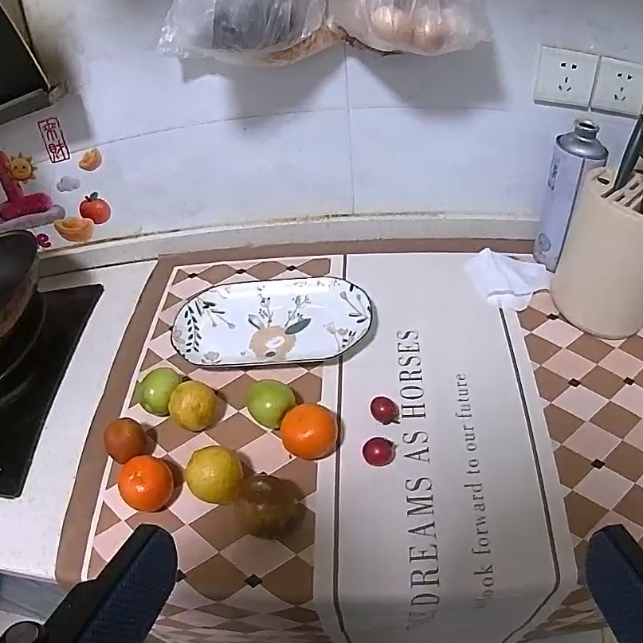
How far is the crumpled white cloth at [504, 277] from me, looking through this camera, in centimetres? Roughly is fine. Looks like 70 cm.
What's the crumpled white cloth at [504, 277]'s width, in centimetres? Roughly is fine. It measures about 12 cm.
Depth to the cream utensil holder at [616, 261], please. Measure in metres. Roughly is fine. Depth: 0.55 m.
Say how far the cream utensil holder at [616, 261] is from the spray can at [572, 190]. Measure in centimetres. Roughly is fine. Estimated: 14 cm.
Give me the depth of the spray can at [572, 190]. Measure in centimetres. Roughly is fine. Estimated at 61 cm.
